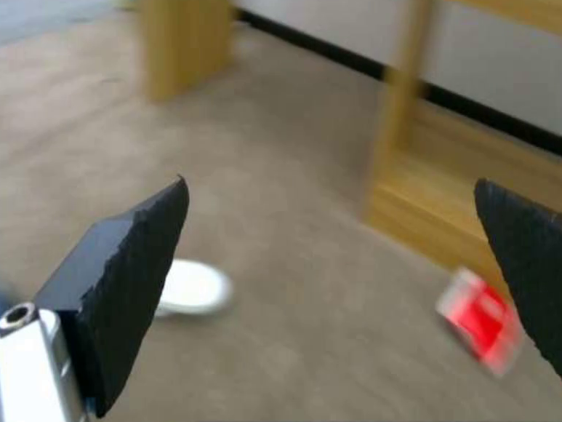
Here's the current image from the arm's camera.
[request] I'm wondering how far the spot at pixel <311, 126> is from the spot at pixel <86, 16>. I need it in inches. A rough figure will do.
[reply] Around 41 in
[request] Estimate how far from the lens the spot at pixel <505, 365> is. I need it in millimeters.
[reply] Around 605 mm
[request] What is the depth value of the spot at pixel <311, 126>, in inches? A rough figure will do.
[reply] Around 42 in
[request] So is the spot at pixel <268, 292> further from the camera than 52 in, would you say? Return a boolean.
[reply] False
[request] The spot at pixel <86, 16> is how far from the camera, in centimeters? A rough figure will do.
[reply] Around 144 cm
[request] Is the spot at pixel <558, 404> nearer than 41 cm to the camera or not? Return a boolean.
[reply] False
